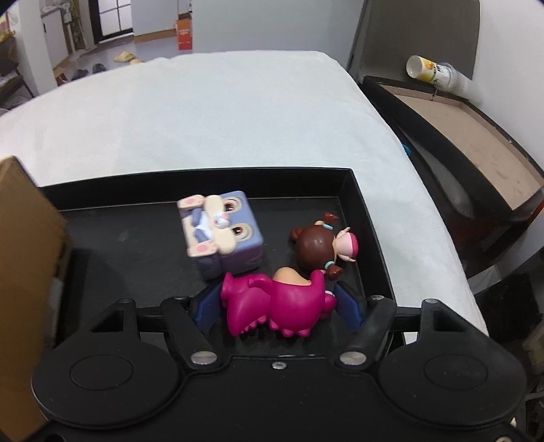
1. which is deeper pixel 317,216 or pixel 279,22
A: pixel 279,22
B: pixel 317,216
A
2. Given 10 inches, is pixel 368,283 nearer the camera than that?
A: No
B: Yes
B
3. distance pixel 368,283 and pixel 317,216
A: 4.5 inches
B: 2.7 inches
B
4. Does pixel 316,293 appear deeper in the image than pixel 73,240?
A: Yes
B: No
B
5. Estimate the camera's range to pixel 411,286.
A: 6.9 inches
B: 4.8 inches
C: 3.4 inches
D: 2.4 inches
A
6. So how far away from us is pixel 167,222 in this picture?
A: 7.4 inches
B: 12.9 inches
A
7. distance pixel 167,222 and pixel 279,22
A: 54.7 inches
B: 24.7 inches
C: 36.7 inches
A
